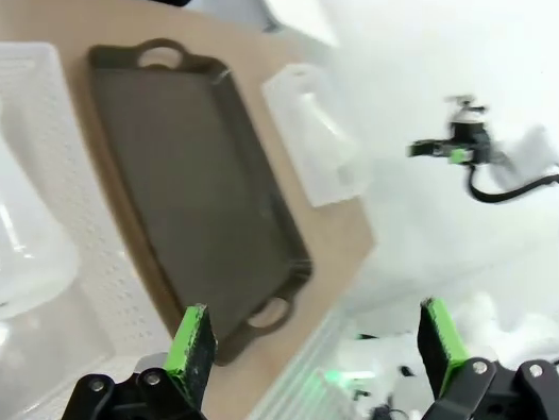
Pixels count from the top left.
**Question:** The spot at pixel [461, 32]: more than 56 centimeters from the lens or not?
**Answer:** yes

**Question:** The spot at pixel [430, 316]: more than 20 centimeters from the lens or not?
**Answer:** no

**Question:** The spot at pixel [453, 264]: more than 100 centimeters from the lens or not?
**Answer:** yes

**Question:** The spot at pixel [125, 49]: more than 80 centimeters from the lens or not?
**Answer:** no

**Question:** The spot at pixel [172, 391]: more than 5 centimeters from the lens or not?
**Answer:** yes

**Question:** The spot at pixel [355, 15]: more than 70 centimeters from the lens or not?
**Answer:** yes

